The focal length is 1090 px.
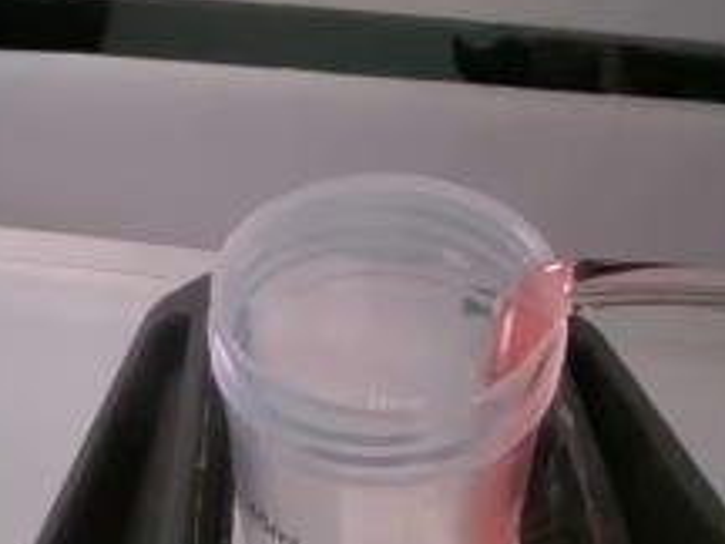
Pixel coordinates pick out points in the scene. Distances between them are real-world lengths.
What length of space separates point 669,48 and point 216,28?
23.51 inches

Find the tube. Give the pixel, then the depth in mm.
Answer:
[380, 538], 105 mm

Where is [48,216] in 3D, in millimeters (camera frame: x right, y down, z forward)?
(-344, -60, 1168)

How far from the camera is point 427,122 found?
3.486ft

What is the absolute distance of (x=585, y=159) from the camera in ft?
3.436

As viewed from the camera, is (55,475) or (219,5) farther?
(219,5)

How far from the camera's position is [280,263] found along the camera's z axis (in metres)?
0.115

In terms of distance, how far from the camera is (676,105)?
1.039 m

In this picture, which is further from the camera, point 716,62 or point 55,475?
point 716,62

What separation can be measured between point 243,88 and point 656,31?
2.038ft

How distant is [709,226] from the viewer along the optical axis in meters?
1.047

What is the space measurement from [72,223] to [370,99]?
0.355 m

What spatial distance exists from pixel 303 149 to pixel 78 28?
61.1 centimetres

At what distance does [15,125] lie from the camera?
44.77 inches

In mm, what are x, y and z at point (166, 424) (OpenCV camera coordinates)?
(-19, 14, 100)

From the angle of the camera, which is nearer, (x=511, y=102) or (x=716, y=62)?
(x=511, y=102)

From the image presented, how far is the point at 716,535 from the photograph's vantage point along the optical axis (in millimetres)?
90

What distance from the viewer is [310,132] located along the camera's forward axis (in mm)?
1084
